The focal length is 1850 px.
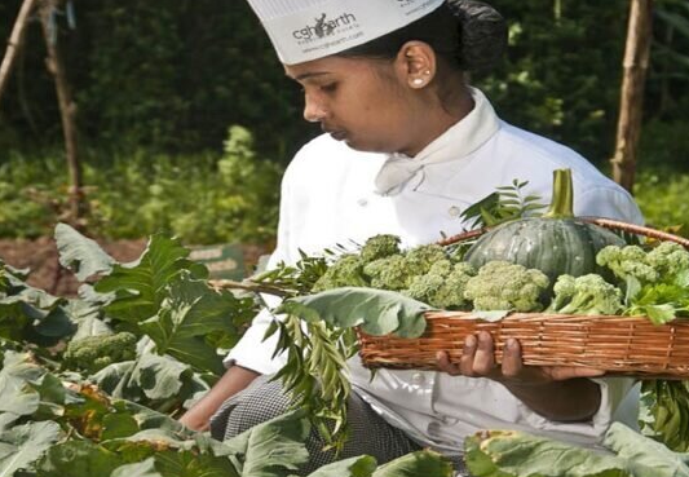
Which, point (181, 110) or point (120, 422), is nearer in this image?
point (120, 422)

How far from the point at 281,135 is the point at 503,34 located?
7949mm

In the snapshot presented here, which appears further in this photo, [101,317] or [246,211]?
[246,211]

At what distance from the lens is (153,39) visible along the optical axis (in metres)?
11.6

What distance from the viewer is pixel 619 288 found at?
2.91 m

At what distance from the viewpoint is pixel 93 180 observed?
1055 cm

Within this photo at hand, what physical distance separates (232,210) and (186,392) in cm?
587

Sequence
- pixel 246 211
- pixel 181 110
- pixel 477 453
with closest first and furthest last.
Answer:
pixel 477 453 < pixel 246 211 < pixel 181 110

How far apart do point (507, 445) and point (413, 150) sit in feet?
2.85

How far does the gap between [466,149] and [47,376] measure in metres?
0.91

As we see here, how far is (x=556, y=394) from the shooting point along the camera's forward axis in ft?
10.1

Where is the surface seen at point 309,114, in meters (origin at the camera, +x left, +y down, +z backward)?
(0.06, -0.23, -3.40)

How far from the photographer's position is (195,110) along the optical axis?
38.2ft

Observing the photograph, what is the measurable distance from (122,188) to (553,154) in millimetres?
7157

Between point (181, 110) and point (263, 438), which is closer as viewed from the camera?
point (263, 438)

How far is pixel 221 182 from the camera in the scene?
33.5ft

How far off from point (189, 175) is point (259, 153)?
2.47 feet

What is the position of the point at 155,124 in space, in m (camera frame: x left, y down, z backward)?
(1.17, -0.70, -11.44)

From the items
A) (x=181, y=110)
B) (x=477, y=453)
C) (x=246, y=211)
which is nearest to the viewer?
(x=477, y=453)

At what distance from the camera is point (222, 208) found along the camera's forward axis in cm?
978

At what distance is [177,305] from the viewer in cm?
368

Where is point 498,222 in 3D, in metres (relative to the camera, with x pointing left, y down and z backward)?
(-0.27, -0.03, -3.22)

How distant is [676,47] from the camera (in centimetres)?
1229
